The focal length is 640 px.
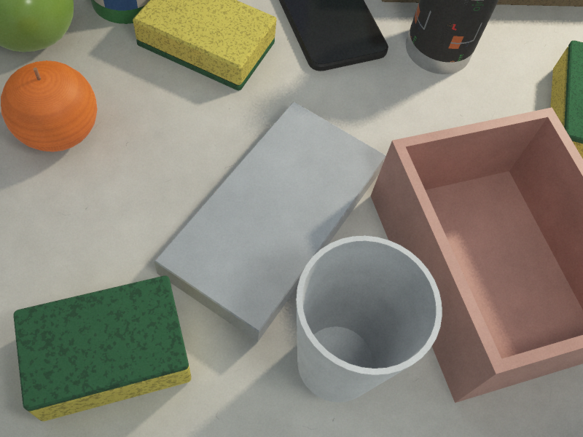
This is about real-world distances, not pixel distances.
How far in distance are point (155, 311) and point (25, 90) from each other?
0.581 feet

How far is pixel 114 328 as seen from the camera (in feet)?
1.241

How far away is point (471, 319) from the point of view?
362 millimetres

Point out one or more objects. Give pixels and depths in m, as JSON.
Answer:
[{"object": "sponge", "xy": [208, 36], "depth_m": 0.503}, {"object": "box", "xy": [270, 219], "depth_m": 0.439}, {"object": "cup", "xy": [363, 316], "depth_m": 0.404}, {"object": "bin", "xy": [496, 242], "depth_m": 0.468}]

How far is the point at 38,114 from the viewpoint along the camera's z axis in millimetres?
428

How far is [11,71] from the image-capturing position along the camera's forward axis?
1.663ft

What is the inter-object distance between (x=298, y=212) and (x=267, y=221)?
2.3cm

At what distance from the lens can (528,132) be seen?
0.450 metres

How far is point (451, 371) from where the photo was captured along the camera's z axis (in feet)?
1.333

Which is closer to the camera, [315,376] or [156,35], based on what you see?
[315,376]

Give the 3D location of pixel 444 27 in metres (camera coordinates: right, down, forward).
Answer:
(0.120, -0.150, 0.501)

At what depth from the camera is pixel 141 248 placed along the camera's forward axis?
0.444 metres

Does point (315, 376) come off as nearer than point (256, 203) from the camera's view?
Yes

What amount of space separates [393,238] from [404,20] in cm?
22.6

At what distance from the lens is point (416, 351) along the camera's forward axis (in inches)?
12.59

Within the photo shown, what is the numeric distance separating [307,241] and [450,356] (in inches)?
4.66

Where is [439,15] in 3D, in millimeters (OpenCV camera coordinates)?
(115, -158, 496)

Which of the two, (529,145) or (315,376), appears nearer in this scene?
(315,376)
